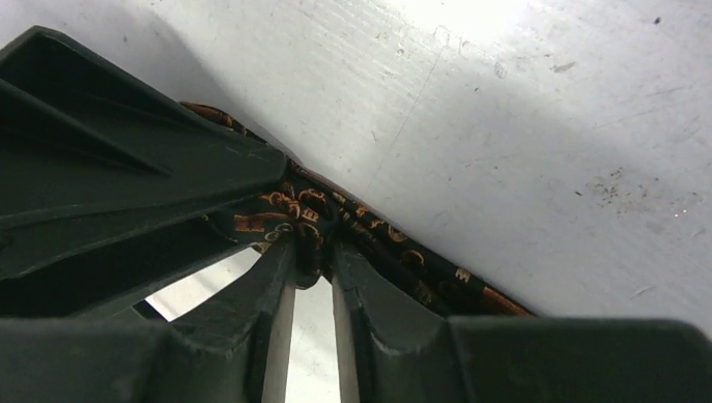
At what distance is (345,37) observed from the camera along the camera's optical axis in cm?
11.3

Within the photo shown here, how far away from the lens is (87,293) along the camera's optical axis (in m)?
0.130

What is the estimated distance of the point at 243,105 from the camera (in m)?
0.145

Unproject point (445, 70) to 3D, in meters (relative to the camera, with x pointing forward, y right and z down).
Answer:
(0.104, 0.020, -0.030)

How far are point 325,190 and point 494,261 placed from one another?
5.4 centimetres

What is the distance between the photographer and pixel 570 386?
0.107ft

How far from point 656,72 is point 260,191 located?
0.102 m

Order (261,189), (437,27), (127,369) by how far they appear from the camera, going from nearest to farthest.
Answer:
(127,369), (437,27), (261,189)

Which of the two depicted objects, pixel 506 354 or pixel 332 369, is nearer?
pixel 506 354

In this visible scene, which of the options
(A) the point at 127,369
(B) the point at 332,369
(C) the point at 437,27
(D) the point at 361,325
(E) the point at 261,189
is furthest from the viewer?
(B) the point at 332,369

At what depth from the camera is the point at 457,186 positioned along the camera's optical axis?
0.120 metres

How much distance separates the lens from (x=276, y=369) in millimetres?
100

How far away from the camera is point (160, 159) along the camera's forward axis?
0.408ft

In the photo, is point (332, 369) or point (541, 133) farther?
point (332, 369)

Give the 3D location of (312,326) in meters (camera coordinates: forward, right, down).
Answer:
(0.197, -0.019, 0.055)

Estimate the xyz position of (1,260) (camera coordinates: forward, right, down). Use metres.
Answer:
(0.092, -0.078, 0.013)

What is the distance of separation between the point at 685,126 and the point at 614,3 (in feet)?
0.087

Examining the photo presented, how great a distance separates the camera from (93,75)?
0.406ft

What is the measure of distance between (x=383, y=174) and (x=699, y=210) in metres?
0.071

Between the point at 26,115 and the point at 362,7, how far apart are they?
0.090 metres

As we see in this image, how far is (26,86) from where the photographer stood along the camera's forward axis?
0.383 ft

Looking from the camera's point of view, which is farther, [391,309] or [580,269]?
[580,269]

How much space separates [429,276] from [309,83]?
0.216 feet
